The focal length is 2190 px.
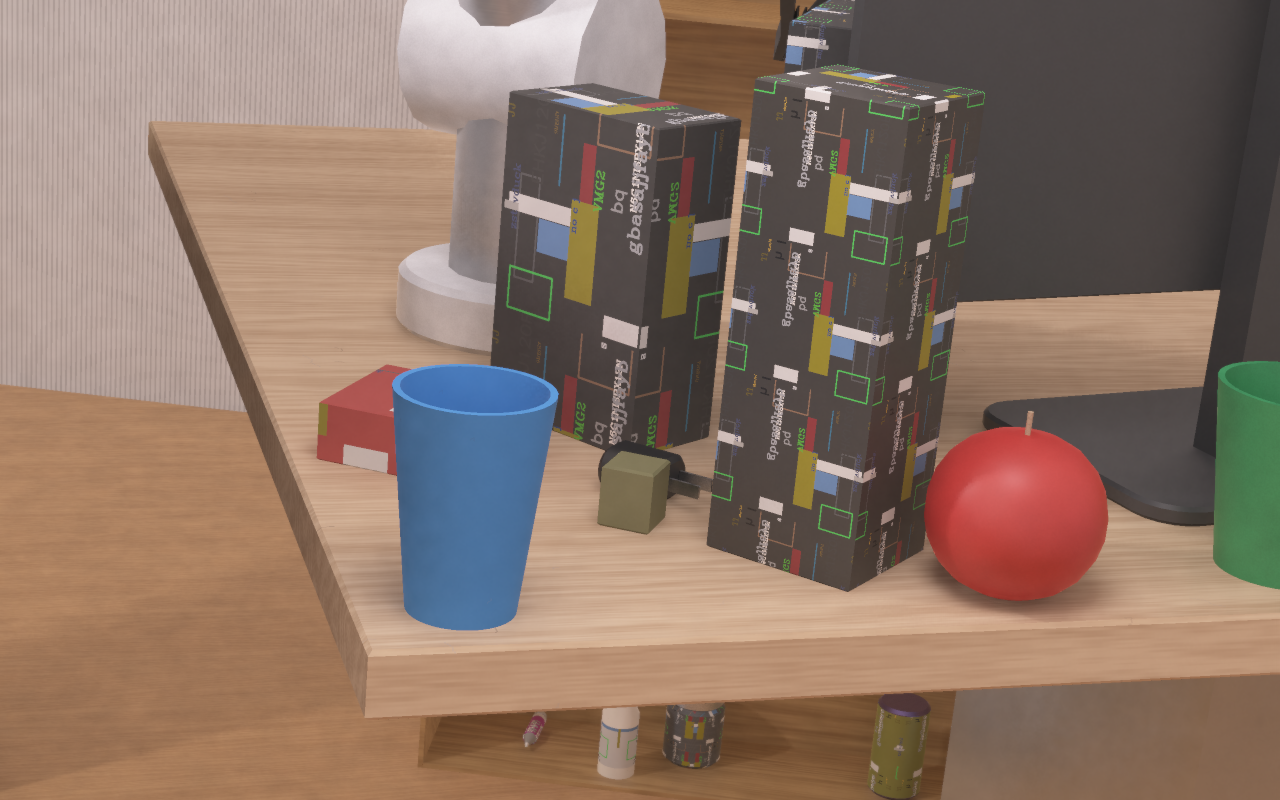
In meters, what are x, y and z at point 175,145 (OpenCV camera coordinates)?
(-0.358, -0.196, 1.687)

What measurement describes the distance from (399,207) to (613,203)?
0.523 m

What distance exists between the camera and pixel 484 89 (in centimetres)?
120.5

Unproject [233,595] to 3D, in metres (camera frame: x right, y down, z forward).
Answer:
(-0.589, 0.283, 3.177)

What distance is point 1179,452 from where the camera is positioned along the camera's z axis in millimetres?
1141

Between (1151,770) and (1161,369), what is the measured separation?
3.019 feet

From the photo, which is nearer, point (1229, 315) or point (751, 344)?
point (751, 344)

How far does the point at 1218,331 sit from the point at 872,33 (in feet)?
0.896

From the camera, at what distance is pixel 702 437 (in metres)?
1.122

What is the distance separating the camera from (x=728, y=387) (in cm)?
95.6

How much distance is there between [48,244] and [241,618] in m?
1.104

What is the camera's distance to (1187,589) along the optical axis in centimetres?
98.3

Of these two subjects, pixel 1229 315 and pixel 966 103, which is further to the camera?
pixel 1229 315

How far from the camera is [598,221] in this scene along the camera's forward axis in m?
1.068

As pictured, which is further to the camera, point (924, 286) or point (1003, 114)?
point (1003, 114)

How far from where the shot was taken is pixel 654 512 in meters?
0.989

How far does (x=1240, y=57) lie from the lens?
3.565 ft
